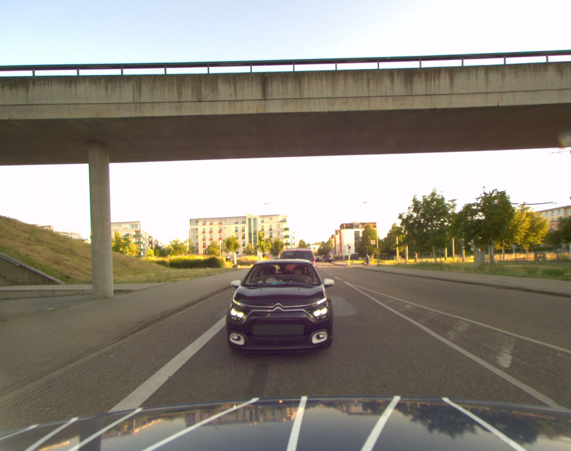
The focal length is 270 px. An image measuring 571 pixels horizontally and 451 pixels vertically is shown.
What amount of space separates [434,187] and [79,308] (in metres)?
27.7

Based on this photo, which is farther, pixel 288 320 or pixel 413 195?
pixel 413 195

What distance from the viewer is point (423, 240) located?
86.1 feet

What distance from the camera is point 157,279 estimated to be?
17.6 meters

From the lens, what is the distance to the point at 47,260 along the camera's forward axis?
17.9m

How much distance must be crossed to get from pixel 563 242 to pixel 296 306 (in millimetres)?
39460

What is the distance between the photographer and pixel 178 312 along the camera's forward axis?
775cm

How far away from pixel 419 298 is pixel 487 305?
215 centimetres

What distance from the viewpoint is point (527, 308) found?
720 centimetres

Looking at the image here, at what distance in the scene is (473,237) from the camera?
19484 millimetres

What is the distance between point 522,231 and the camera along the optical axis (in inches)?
1597

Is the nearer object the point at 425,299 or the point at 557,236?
the point at 425,299

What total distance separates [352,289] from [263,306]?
904cm

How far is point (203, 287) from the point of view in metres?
13.9

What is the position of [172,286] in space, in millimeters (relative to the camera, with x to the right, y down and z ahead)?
(-5715, 3182, 14347)

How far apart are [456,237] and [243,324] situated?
1015 inches

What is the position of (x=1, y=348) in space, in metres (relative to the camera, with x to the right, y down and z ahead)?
(-5.19, 2.28, 5.22)

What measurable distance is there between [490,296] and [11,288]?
21.9 meters

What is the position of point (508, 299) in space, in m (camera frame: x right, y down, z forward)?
(7.84, 2.57, 8.79)

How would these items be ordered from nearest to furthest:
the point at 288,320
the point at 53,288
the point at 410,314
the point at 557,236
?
the point at 288,320 < the point at 410,314 < the point at 53,288 < the point at 557,236

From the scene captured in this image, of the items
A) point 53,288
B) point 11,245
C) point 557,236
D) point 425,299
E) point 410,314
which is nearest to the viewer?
point 410,314

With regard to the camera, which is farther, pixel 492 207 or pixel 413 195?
pixel 413 195

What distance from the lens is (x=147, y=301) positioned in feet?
32.2
